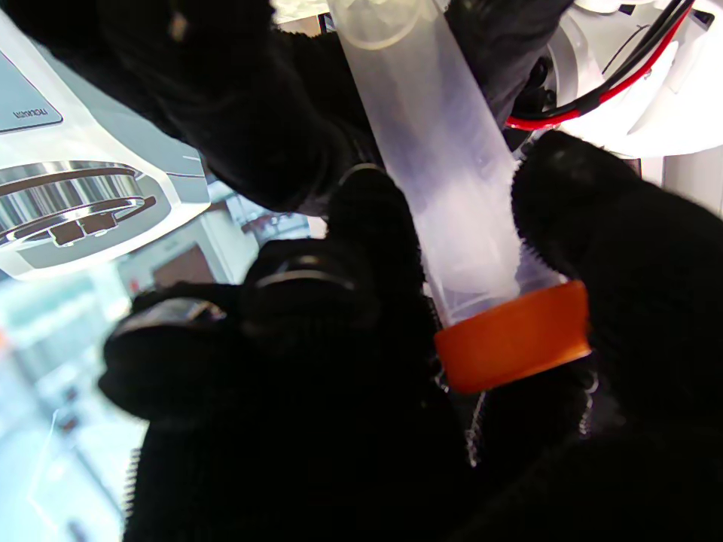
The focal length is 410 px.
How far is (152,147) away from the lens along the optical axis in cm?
90.1

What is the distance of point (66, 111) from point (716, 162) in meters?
3.760

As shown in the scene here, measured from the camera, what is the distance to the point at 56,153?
2.283 feet

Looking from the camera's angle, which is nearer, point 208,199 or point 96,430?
point 96,430

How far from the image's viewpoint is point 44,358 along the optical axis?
62.1 centimetres

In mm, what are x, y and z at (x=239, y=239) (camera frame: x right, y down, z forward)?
(-326, -87, 1161)

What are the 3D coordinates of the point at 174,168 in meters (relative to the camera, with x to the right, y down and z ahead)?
(-0.410, -0.228, 0.956)

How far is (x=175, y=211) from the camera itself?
93.6 centimetres

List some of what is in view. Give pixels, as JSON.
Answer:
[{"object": "test tube", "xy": [442, 187]}]

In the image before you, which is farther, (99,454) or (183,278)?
(183,278)

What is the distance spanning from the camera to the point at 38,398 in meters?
0.603

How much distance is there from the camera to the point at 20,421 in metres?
0.578

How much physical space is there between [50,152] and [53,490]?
498mm

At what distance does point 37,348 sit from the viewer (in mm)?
615

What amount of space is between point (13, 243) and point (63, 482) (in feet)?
1.118

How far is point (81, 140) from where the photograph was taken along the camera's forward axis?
745mm

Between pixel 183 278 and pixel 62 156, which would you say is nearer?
pixel 62 156

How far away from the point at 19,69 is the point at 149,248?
1.090ft
